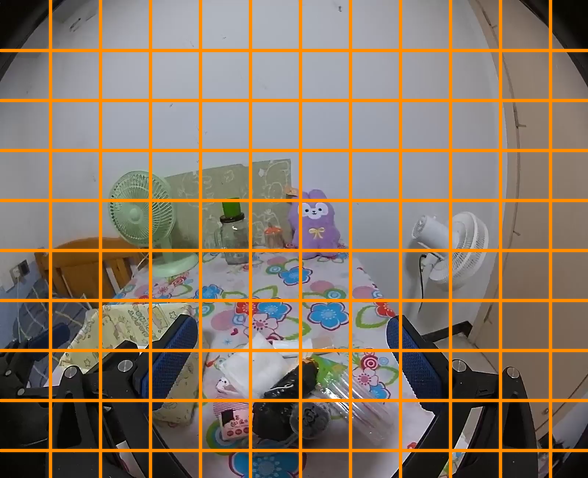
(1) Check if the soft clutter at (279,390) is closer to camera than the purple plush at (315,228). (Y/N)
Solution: Y
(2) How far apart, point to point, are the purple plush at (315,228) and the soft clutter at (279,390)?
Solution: approx 476 mm
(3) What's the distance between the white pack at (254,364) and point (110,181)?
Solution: They're about 856 mm apart.
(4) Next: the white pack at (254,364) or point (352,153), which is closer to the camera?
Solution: It's the white pack at (254,364).
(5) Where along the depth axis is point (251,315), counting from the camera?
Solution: I'd say 421 mm.
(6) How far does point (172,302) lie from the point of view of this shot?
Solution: 477 mm from the camera.
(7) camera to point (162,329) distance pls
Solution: Close to 306 mm.
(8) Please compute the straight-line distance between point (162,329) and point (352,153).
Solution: They're about 707 mm apart.
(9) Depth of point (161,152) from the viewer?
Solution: 623 mm from the camera.
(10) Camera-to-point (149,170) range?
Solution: I'd estimate 640 mm.
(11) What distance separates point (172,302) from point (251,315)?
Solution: approx 215 mm
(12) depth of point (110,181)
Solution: Depth: 630 mm.
